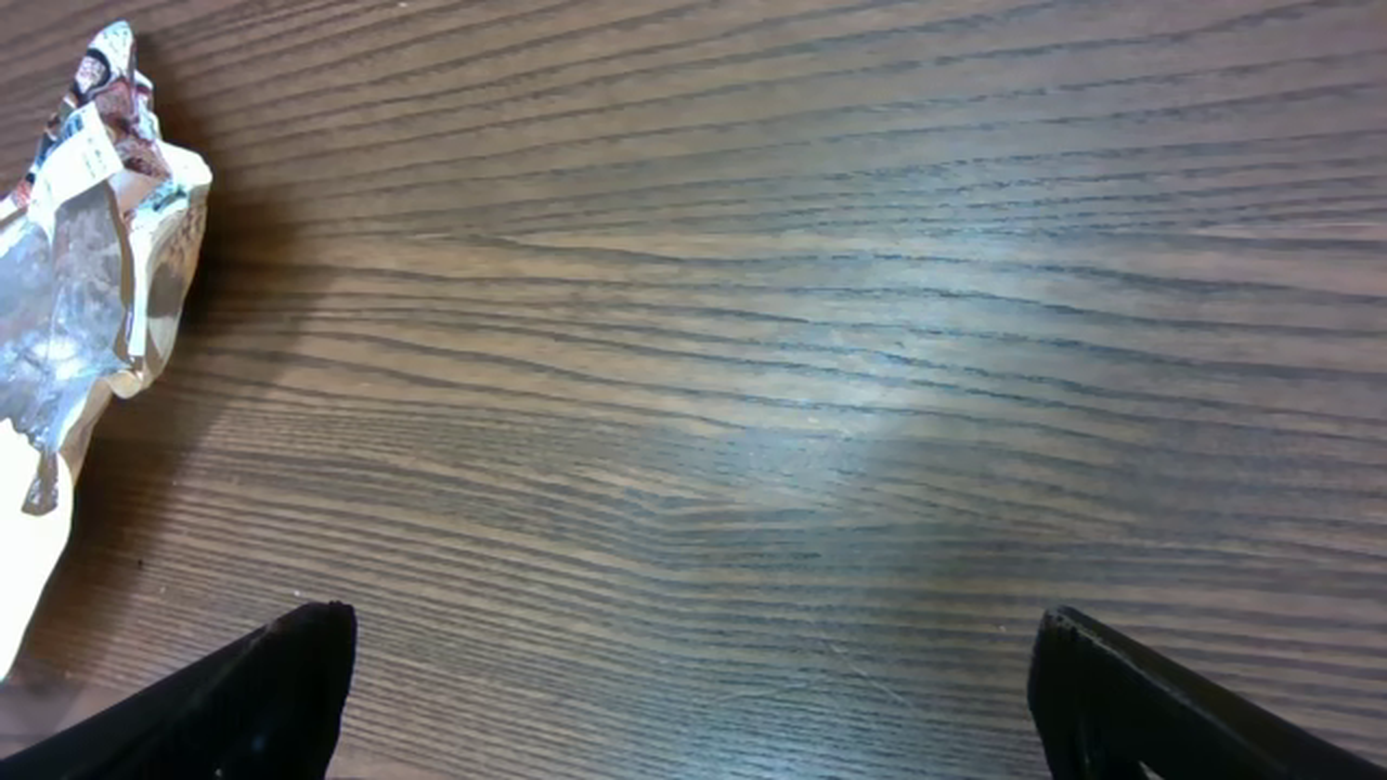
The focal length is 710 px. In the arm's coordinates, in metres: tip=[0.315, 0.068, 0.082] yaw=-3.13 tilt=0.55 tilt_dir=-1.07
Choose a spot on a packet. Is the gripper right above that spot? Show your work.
Packet: pixel (102, 213)
Going straight down, the gripper lands at: (785, 538)
Gap right in the picture ≈ -0.204 m
Gap up in the picture ≈ 0.092 m
Picture right, in the arm's axes = (cos(yaw), sin(yaw)) = (cos(-3.13), sin(-3.13)) = (-1.000, -0.012)
Picture up, in the arm's axes = (-sin(yaw), cos(yaw)) = (0.012, -1.000)
Move = gap right × picture right + gap up × picture up = -0.204 × (-1.000, -0.012) + 0.092 × (0.012, -1.000) = (0.205, -0.090) m
Target = tip + move = (0.315, 0.068) + (0.205, -0.090) = (0.520, -0.022) m
Length of the move = √(0.205² + (-0.090)²) = 0.224 m
Lined up (within 0.02 m)? 0.224 ≥ 0.02, so no
